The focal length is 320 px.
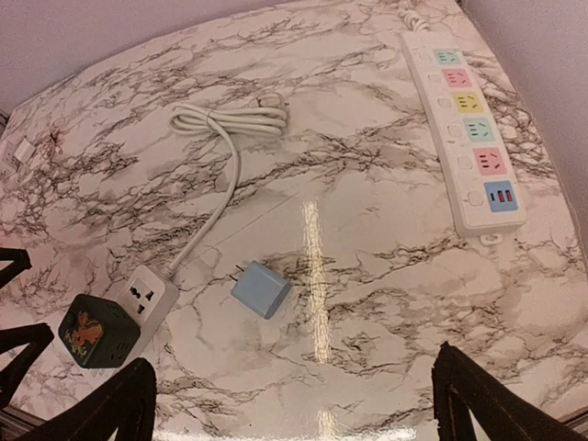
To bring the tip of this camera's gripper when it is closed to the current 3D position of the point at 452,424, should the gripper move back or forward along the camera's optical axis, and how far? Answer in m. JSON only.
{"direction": "back", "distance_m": 0.017}

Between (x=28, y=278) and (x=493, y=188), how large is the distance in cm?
65.1

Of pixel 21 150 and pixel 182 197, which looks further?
pixel 21 150

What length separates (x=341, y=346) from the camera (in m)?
0.282

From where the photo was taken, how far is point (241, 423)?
0.270m

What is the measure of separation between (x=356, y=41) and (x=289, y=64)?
112mm

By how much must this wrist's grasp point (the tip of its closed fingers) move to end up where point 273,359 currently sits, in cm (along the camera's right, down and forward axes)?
(-1.4, 8.6, 19.6)

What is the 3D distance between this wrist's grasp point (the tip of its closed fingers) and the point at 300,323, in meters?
0.211

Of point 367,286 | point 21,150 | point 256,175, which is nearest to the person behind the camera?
point 367,286

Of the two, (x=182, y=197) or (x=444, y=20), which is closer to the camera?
(x=182, y=197)

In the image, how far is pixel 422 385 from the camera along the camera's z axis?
0.253 metres

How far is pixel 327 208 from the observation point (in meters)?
0.338

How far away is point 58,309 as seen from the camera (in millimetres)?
358

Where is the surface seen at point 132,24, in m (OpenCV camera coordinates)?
(-0.316, -0.399, 0.517)

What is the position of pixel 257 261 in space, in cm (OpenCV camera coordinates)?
(-2.8, 4.2, 30.6)

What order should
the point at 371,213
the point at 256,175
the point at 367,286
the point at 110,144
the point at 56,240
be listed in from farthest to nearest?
the point at 110,144, the point at 56,240, the point at 256,175, the point at 371,213, the point at 367,286

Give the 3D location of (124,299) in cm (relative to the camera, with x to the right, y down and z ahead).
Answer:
(-17.8, 8.9, 31.1)

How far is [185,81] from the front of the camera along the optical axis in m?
0.466

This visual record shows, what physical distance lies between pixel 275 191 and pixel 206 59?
11.56 inches

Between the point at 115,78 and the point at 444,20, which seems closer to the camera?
the point at 444,20

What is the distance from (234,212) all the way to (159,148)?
165mm

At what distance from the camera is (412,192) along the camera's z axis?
1.068 ft

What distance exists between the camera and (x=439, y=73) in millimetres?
344

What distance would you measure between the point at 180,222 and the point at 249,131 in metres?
0.141

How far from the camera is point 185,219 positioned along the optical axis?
36.7 centimetres

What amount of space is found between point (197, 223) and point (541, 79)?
0.508 meters

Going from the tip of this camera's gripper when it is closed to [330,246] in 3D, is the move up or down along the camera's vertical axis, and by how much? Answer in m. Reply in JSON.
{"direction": "up", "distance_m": 0.023}
